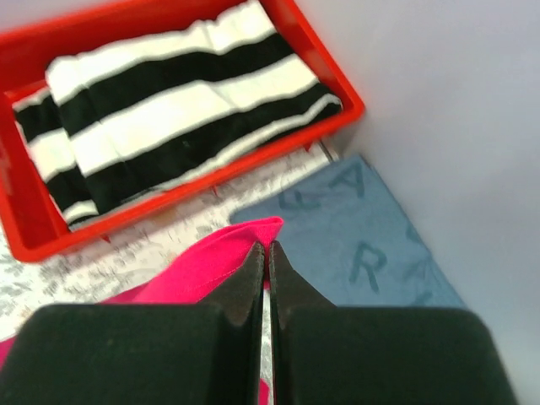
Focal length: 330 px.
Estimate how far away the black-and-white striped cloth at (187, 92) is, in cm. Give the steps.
Actual size ≈ 38.5 cm
Endpoints: (31, 157), (292, 50)
Size in the image = √((292 − 31)² + (157 − 50)²) = 282 px
Distance = focal length × actual size / size in the image = 330 × 38.5 / 282 = 45.1 cm
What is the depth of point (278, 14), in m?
0.497
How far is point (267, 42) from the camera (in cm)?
49.7
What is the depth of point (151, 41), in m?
0.463
